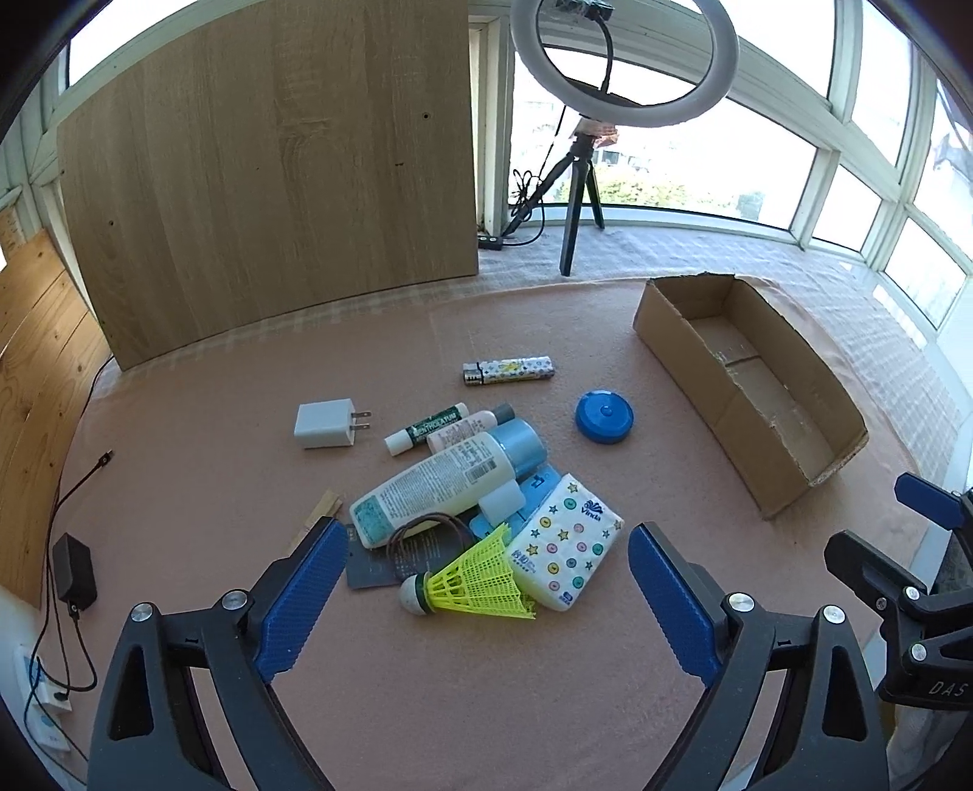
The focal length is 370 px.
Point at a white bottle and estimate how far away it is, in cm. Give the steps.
Position in the image: (481, 421)
Opposite edges: (428, 444), (512, 408)
Span in the image = sqrt((512 - 428)**2 + (444 - 408)**2) = 91 px
Real span ~ 7.3 cm
Depth = focal length * real span / span in the image = 370 * 7.3 / 91 = 29.7 cm
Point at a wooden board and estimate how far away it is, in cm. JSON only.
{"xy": [285, 157], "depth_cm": 28.5}
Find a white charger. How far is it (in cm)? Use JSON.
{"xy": [326, 424], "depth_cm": 27.8}
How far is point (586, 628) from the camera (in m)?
0.21
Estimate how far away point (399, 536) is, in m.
0.23
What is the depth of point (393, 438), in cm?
28.1
